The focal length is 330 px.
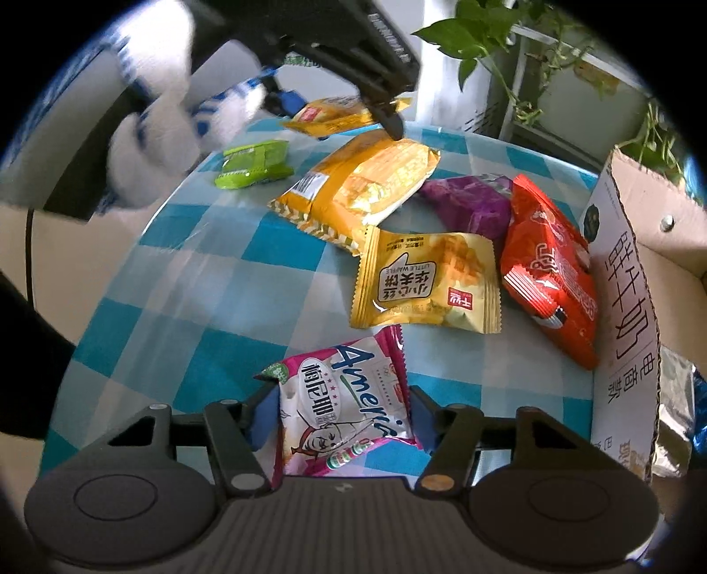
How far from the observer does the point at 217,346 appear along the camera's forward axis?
0.610ft

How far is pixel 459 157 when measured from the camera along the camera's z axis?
1.056 feet

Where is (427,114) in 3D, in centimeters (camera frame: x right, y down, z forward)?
(11.1, -24.6, 37.4)

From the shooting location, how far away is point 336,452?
0.361 ft

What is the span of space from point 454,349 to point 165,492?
0.550ft

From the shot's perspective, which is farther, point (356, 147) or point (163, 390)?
point (356, 147)

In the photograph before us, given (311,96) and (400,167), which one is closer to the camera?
(400,167)

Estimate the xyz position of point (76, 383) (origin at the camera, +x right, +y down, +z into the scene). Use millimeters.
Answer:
(-187, 58, 168)

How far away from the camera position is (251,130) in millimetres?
372

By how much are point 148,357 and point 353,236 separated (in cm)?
15.0

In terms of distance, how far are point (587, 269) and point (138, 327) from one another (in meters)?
0.311

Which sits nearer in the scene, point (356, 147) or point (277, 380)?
point (277, 380)

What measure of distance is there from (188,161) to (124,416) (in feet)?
0.507

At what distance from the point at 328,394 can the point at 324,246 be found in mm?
133

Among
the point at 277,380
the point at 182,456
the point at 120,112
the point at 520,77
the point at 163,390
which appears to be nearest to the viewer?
the point at 120,112

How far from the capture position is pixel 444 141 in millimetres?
347

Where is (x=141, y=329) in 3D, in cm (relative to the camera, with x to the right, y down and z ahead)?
(-13.7, 1.9, 19.3)

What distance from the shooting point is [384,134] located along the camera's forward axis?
220 millimetres

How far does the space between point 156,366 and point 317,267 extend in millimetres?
124

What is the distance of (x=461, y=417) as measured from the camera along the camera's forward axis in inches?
3.21

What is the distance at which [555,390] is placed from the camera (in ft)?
0.538

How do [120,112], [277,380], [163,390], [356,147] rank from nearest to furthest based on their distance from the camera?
[120,112] < [277,380] < [163,390] < [356,147]

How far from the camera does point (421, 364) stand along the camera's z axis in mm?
178
